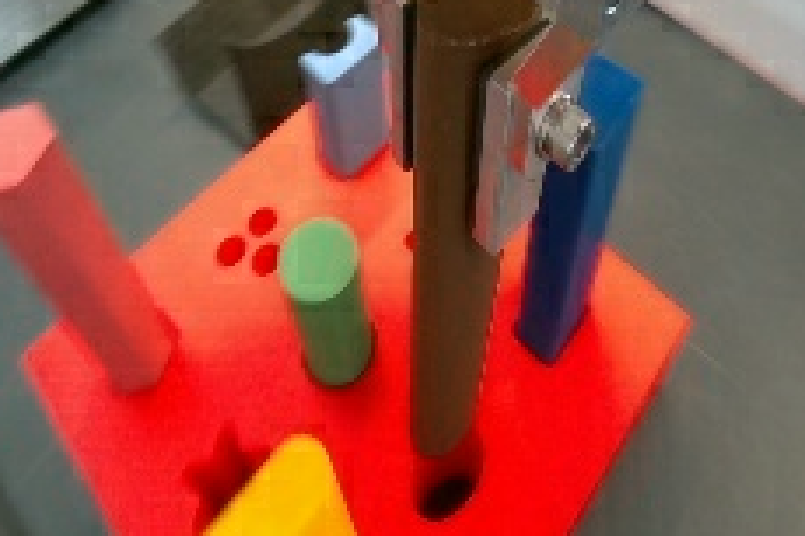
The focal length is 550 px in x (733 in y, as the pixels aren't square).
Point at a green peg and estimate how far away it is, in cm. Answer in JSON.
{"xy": [323, 303], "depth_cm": 21.1}
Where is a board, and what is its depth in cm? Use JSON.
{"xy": [582, 432], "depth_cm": 23.7}
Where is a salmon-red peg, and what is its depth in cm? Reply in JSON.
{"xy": [82, 250], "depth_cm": 20.0}
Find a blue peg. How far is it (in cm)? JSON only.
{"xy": [568, 229], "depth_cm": 19.8}
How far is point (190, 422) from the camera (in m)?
0.244
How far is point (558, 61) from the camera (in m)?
0.109
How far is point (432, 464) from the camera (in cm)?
24.6
